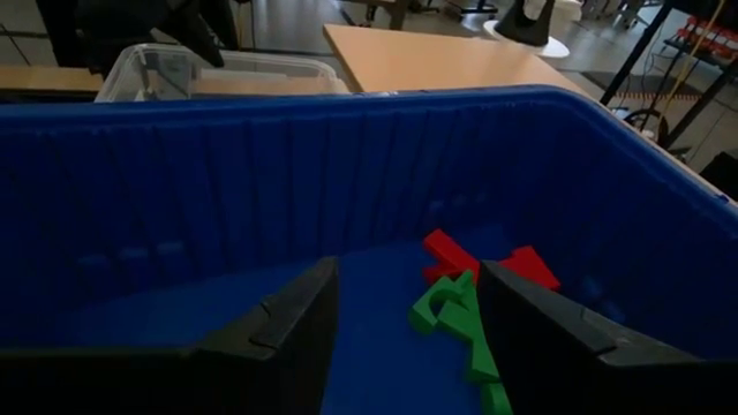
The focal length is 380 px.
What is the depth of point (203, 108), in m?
0.278
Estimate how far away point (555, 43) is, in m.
1.673
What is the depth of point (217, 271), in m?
0.392
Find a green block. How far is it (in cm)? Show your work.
Location: (444, 292)
Edges: (414, 327), (453, 283)
Span in pixels = √((453 − 414)² + (327 − 283)²) = 59 px
True span ≈ 6.6 cm
Depth = focal length × true span / span in pixels = 380 × 6.6 / 59 = 42.5 cm
